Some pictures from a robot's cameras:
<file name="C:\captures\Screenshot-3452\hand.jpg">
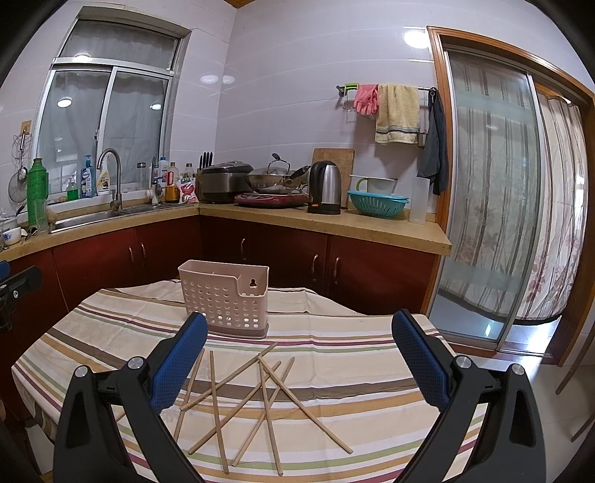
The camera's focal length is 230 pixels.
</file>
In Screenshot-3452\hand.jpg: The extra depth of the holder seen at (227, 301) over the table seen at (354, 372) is 0.06 m.
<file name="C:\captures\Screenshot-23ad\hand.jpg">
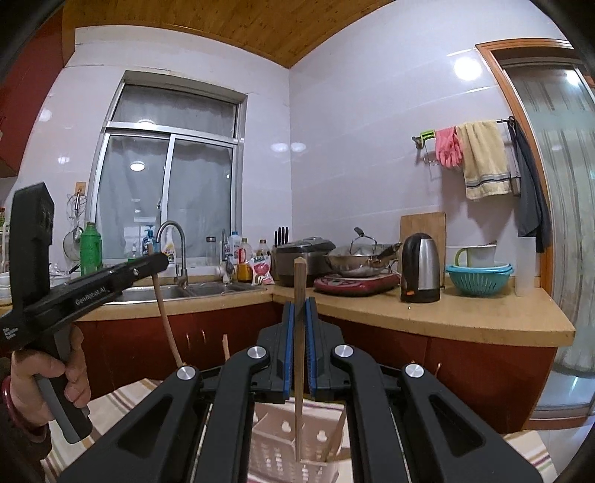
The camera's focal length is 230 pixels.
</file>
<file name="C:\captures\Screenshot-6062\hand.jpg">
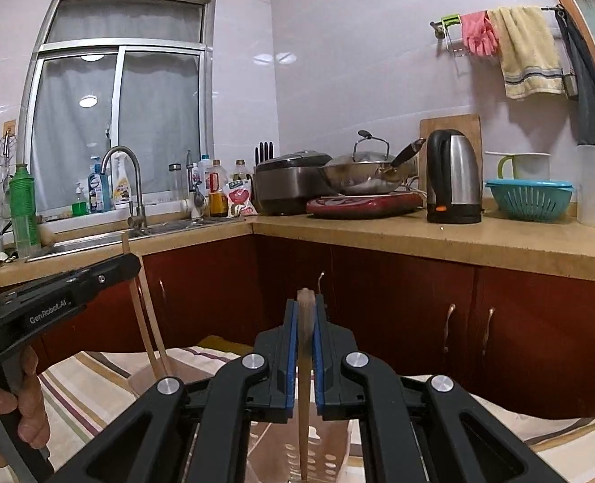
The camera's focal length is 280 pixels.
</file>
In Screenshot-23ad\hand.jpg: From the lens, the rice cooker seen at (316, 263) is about 1.15 m away.
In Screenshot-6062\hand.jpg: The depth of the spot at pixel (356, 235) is 0.60 m.
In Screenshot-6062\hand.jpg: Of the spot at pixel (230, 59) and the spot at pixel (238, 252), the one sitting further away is the spot at pixel (230, 59).
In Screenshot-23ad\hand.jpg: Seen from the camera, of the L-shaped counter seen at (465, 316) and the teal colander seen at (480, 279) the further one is the teal colander.
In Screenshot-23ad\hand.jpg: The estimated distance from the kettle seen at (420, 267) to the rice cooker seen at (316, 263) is 0.57 m.
